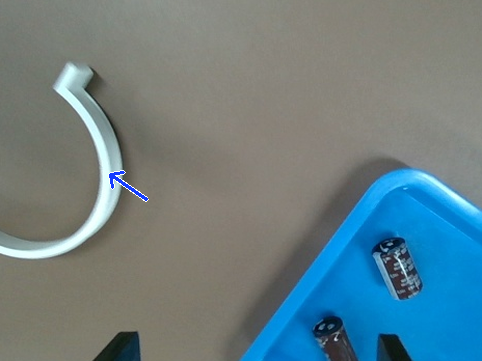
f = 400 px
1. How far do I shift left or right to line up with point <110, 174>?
Left 0.132 m
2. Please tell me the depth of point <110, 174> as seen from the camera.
Approx. 0.329 m
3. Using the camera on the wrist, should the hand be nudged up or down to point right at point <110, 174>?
Up
